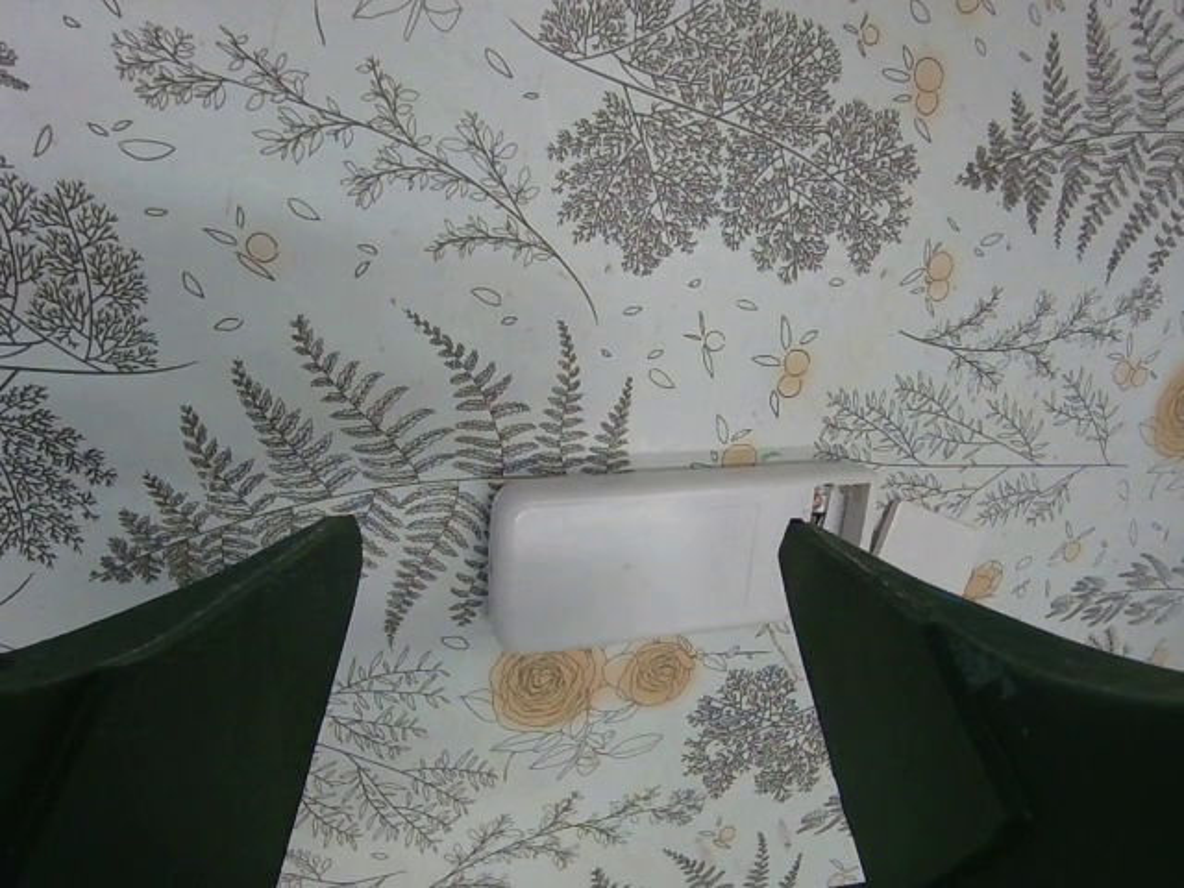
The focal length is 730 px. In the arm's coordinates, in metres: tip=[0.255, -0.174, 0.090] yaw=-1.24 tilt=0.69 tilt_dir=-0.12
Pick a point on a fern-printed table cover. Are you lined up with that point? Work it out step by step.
Fern-printed table cover: at (372, 259)
Going straight down, the gripper lands at: (492, 449)
Gap right in the image ≈ -0.031 m
Gap up in the image ≈ 0.055 m
Image right, in the arm's axes = (cos(yaw), sin(yaw)) = (cos(-1.24), sin(-1.24)) = (0.325, -0.946)
Image up, in the arm's axes = (-sin(yaw), cos(yaw)) = (0.946, 0.325)
Move = gap right * image right + gap up * image up = -0.031 * (0.325, -0.946) + 0.055 * (0.946, 0.325) = (0.042, 0.047) m
Target = tip + move = (0.255, -0.174) + (0.042, 0.047) = (0.297, -0.127) m
Length of the move = sqrt(0.042^2 + 0.047^2) = 0.063 m
Lined up (within 0.02 m)? 0.063 >= 0.02, so no
